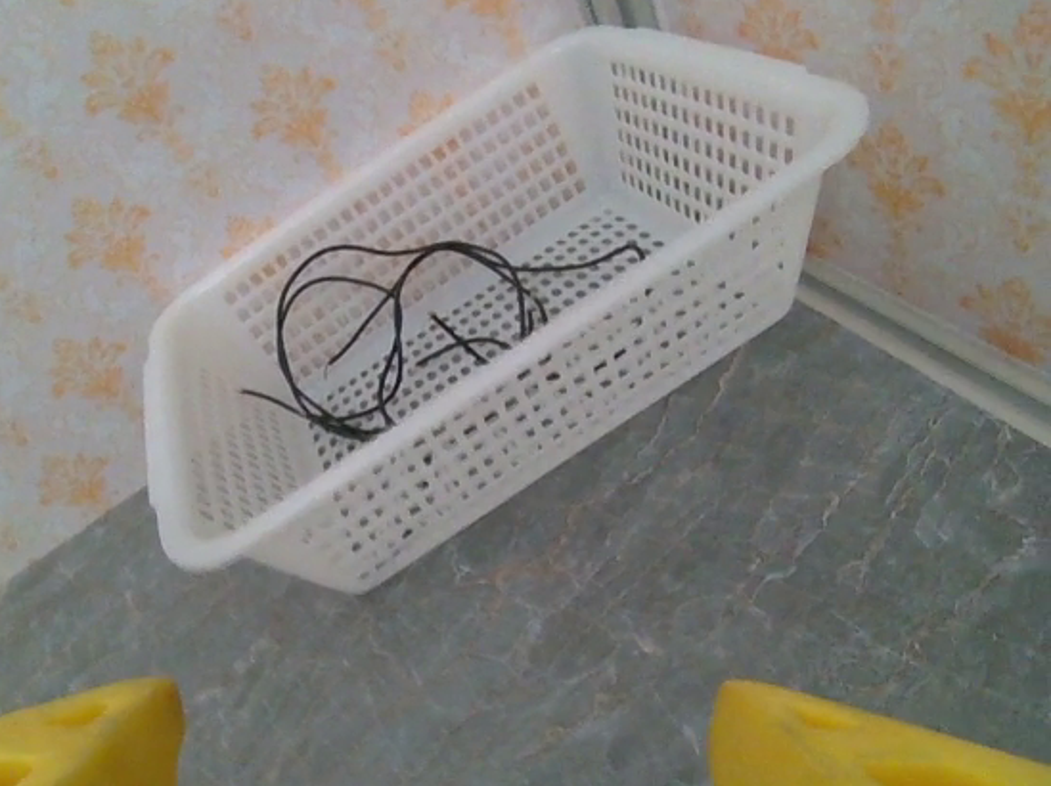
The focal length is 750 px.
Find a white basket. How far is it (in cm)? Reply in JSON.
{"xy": [682, 146], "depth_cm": 41.8}
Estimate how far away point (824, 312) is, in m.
0.375
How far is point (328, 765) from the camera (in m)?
0.335
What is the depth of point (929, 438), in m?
0.304
